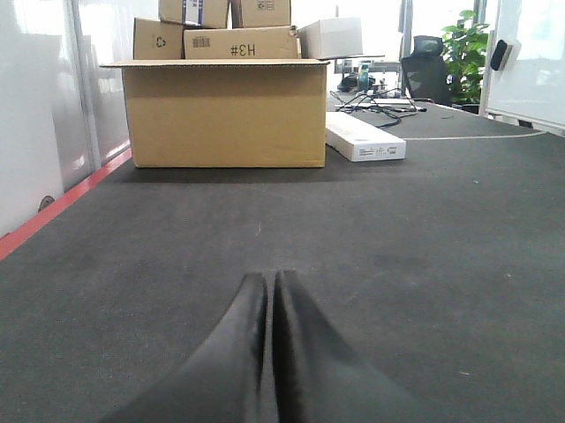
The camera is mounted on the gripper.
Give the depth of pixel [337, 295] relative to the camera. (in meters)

0.485

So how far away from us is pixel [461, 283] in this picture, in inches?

20.1

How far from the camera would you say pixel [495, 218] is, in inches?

27.7

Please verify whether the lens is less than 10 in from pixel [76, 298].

No.

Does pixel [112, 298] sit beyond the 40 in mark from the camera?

No.

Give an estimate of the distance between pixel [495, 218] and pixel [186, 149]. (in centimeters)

65.3

